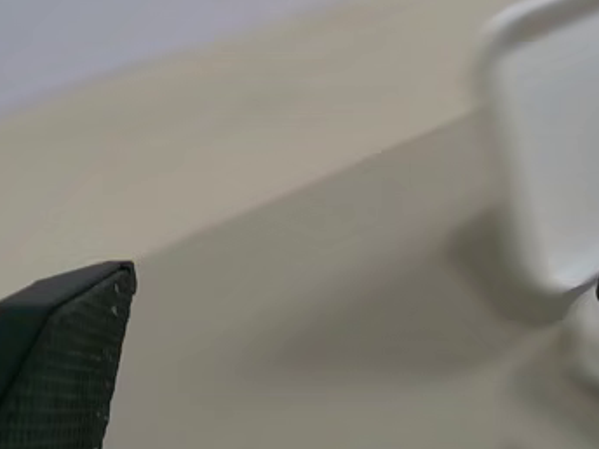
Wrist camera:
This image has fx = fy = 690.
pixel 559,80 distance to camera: 19.3 cm
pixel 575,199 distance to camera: 20.0 cm
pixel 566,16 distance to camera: 18.9 cm
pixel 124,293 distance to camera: 9.9 cm
